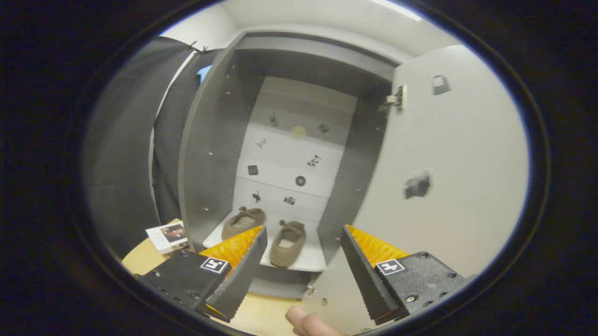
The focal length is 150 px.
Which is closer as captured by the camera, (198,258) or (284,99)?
(198,258)

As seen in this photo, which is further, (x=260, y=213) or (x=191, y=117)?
(x=260, y=213)

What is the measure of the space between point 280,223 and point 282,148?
314 mm

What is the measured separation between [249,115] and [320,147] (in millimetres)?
275

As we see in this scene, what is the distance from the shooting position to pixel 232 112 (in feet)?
1.096

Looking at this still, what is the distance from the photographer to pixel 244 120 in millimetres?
429

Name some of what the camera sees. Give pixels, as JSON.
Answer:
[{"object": "black cloth wall", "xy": [126, 154]}]

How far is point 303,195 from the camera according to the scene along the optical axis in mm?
531

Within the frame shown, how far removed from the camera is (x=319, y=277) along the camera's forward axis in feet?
1.129

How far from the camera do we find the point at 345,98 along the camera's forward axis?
48.4 centimetres

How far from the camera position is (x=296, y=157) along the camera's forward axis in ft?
1.679

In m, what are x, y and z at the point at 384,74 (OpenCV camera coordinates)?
(0.180, -0.255, 0.235)

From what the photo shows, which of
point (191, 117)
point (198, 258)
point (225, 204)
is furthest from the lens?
point (225, 204)

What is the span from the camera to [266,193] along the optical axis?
523mm

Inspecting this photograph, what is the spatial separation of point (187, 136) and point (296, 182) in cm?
38.3

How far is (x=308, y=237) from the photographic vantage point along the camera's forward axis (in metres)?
0.485

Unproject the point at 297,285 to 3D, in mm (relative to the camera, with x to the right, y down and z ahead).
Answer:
(-20, 442, 394)

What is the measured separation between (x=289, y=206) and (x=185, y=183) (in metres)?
0.373
